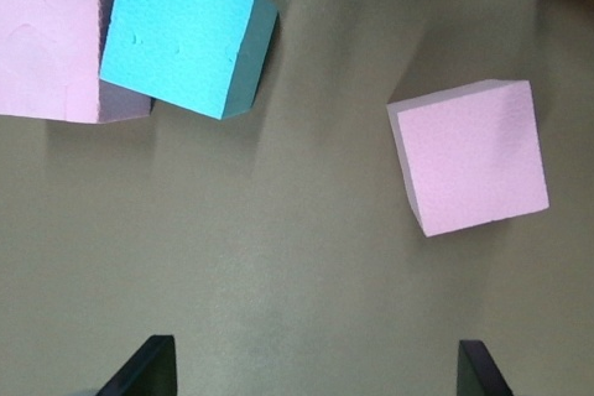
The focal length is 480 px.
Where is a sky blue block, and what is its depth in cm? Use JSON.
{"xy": [191, 30], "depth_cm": 21.0}
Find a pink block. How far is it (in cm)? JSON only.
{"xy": [465, 140], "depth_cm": 21.4}
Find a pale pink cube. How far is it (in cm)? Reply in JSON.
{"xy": [31, 35], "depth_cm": 21.3}
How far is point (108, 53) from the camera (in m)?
0.213
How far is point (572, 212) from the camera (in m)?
0.284
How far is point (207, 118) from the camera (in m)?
0.279
